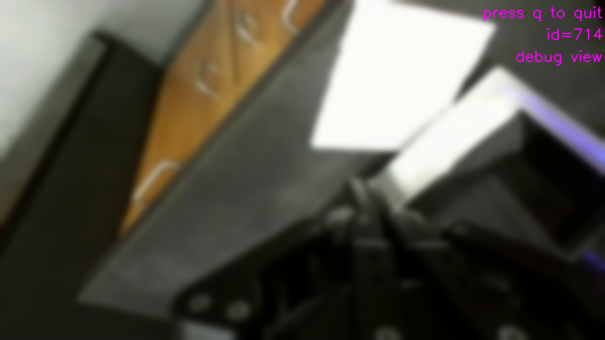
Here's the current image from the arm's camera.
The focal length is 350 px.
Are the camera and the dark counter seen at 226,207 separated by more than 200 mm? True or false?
true
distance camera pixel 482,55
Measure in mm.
365 mm
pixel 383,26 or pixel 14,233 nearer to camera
pixel 383,26
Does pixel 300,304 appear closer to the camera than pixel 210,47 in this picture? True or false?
true
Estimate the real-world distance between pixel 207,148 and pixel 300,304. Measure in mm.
299 mm
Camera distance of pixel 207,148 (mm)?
387 mm
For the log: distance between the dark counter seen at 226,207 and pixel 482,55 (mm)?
345 mm
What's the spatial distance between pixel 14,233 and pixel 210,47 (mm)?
474 mm
